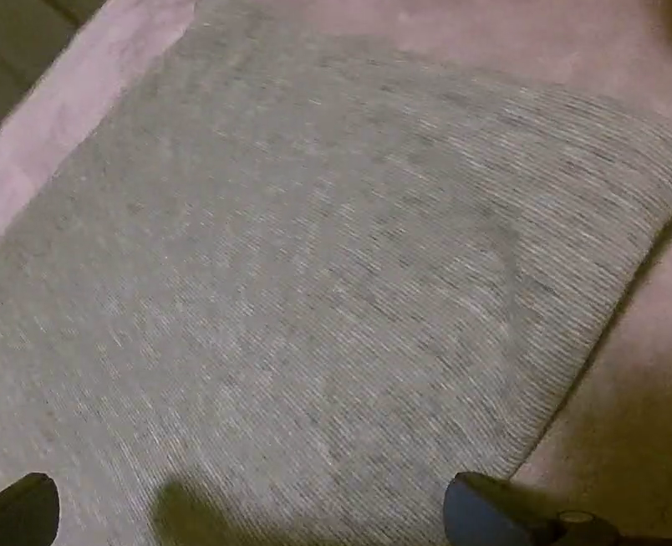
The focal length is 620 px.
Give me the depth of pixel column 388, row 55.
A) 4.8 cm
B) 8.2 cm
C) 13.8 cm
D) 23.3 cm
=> D
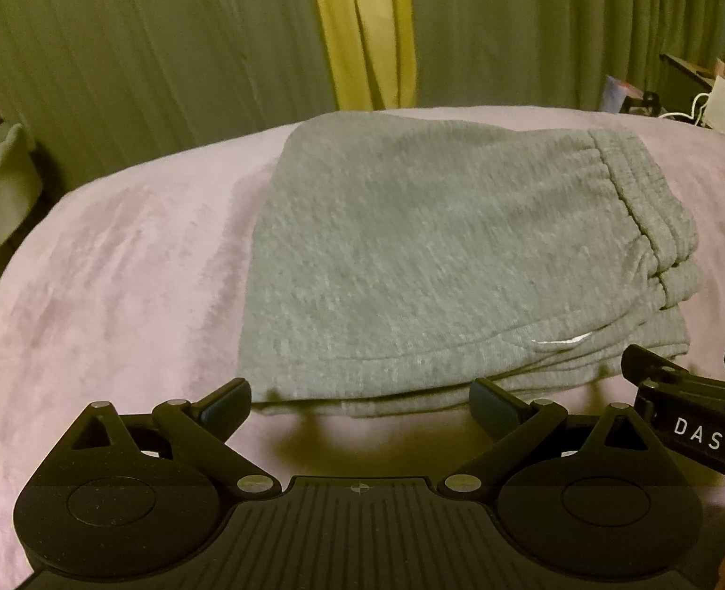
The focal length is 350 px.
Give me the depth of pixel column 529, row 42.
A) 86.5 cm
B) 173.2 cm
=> A
